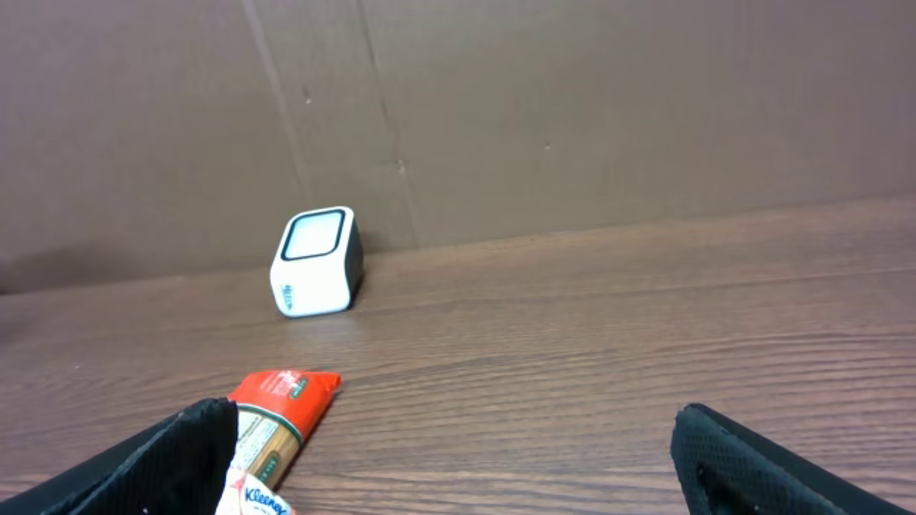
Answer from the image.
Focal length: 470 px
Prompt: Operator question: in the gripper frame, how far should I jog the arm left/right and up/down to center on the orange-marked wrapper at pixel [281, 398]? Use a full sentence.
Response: Aligning the claw with the orange-marked wrapper at pixel [281, 398] in gripper coordinates takes 13.5 cm to the left and 17.7 cm down.

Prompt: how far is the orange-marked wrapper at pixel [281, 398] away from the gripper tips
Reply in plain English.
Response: Straight-line range from the fingertips to the orange-marked wrapper at pixel [281, 398]: 30.3 cm.

